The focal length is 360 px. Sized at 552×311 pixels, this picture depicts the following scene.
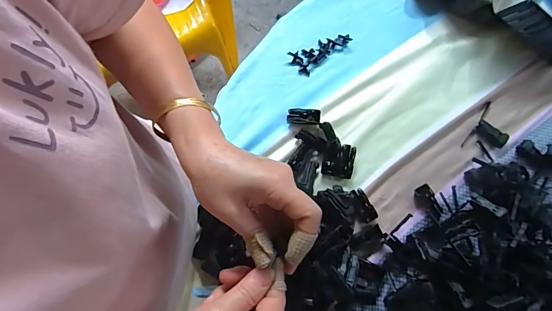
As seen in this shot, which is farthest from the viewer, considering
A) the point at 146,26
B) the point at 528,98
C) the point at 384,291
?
the point at 528,98

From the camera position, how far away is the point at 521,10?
1.665 feet

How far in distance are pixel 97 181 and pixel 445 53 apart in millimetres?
540

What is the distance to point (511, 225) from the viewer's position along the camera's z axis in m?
0.475

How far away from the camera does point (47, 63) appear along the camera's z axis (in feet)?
0.614

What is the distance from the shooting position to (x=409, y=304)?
0.470 metres

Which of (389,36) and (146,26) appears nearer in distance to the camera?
(146,26)

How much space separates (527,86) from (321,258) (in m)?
0.426

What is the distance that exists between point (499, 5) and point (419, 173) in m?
0.275

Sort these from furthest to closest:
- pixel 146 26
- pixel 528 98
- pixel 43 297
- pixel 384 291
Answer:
1. pixel 528 98
2. pixel 384 291
3. pixel 146 26
4. pixel 43 297

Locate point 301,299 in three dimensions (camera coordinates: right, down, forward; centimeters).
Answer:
(3.1, 17.2, 43.0)

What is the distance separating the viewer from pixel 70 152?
19.3 cm

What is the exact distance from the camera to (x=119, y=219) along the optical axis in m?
0.226

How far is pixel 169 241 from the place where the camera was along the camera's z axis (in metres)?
0.328

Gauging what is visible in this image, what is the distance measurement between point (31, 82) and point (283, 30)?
45.1cm

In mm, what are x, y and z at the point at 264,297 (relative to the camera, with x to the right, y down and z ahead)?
(-9, 107, 270)

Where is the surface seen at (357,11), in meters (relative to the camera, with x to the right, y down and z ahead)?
(0.132, -0.232, 0.581)

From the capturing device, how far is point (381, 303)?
46.9cm

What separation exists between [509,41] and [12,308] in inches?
27.27

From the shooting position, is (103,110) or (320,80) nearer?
(103,110)

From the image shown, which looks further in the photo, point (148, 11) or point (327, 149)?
point (327, 149)

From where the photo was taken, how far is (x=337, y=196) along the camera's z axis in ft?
1.526

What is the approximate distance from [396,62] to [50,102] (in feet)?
1.627
